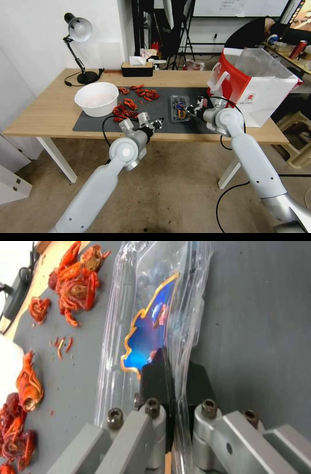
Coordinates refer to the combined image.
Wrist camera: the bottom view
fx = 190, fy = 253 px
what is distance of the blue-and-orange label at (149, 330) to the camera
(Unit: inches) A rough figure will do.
It's 6 in away.
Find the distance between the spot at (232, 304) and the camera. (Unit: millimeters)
Its depth is about 142 mm.
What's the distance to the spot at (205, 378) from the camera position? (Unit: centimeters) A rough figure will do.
The spot at (205, 378) sits about 11 cm away.
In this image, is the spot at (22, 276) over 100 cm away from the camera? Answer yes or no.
No.
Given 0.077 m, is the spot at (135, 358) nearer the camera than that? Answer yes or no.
No.
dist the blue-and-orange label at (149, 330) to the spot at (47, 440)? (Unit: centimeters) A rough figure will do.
Straight line: 20 cm.
